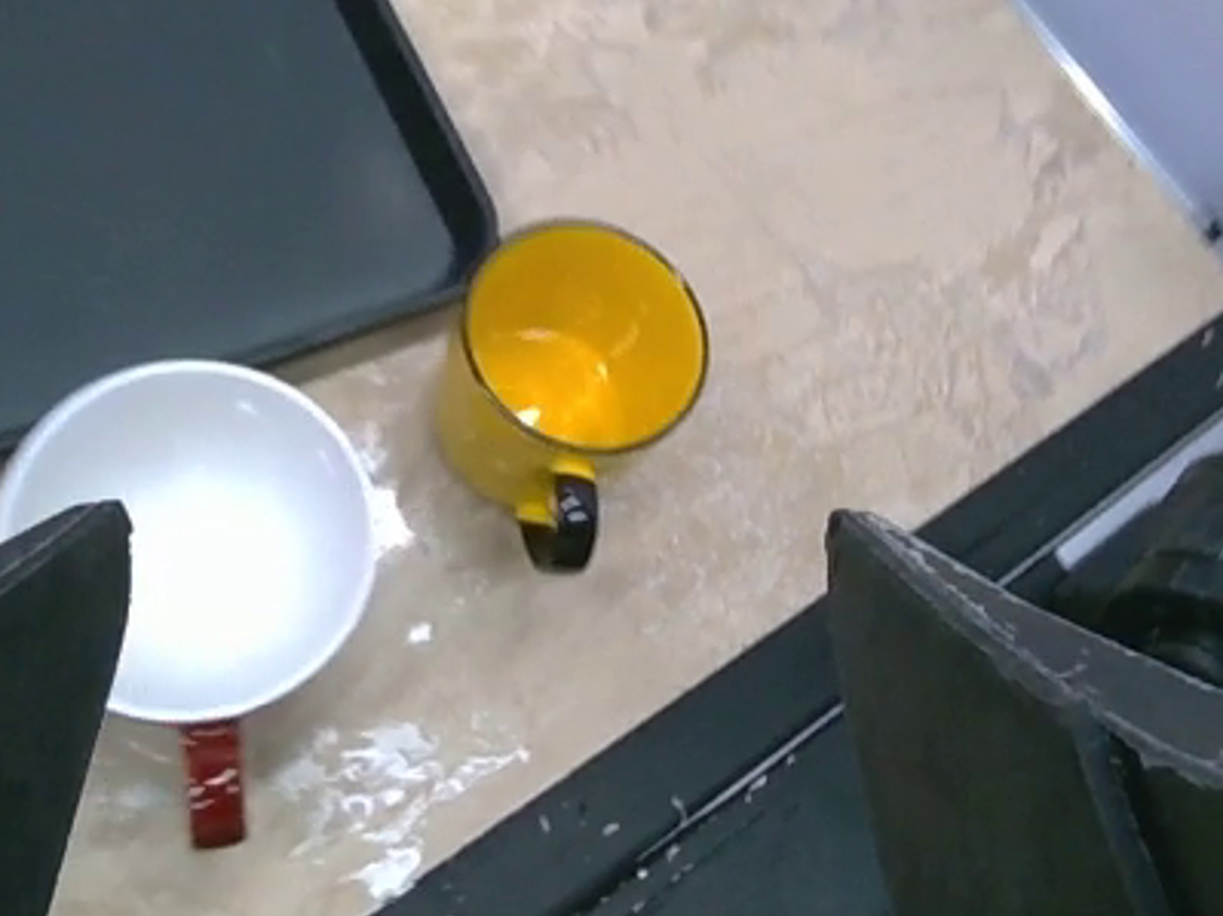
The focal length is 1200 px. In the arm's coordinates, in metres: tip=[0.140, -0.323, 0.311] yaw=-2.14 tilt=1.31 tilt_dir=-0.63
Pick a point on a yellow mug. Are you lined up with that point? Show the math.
Yellow mug: pixel (577, 353)
Where the gripper would land if it went straight down: (314, 796)
Error right in the picture ≈ 0.090 m
Error up in the picture ≈ 0.167 m
Picture right, in the arm's axes = (cos(yaw), sin(yaw)) = (cos(-2.14), sin(-2.14)) = (-0.539, -0.842)
Picture up, in the arm's axes = (-sin(yaw), cos(yaw)) = (0.842, -0.539)
Move = error right × picture right + error up × picture up = 0.090 × (-0.539, -0.842) + 0.167 × (0.842, -0.539) = (0.092, -0.166) m
Target = tip + move = (0.140, -0.323) + (0.092, -0.166) = (0.232, -0.489) m
Length of the move = √(0.092² + (-0.166)²) = 0.190 m
Lined up (within 0.02 m)? 0.190 ≥ 0.02, so no
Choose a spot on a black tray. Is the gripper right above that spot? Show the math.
Black tray: pixel (114, 108)
Where the gripper would land if it went straight down: (314, 796)
Error right in the picture ≈ -0.105 m
Error up in the picture ≈ 0.268 m
Picture right, in the arm's axes = (cos(yaw), sin(yaw)) = (cos(-2.14), sin(-2.14)) = (-0.539, -0.842)
Picture up, in the arm's axes = (-sin(yaw), cos(yaw)) = (0.842, -0.539)
Move = error right × picture right + error up × picture up = -0.105 × (-0.539, -0.842) + 0.268 × (0.842, -0.539) = (0.282, -0.056) m
Target = tip + move = (0.140, -0.323) + (0.282, -0.056) = (0.422, -0.379) m
Length of the move = √(0.282² + (-0.056)²) = 0.288 m
Lined up (within 0.02 m)? 0.288 ≥ 0.02, so no
